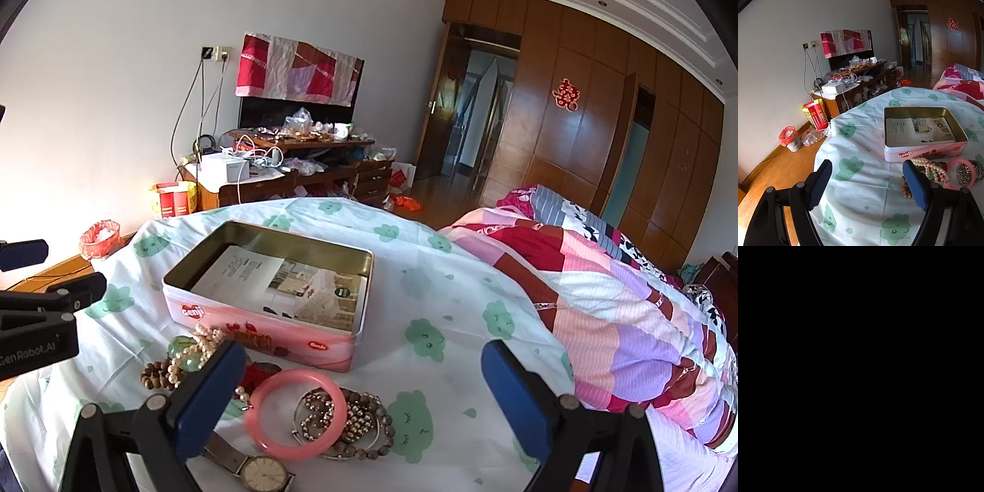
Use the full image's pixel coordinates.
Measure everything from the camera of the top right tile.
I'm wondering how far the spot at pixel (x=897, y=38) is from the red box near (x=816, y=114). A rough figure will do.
2864 millimetres.
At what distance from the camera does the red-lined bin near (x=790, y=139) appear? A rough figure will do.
1037 millimetres.
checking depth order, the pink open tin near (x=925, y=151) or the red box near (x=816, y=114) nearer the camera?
The pink open tin.
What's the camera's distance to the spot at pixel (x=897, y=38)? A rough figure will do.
2400 millimetres.
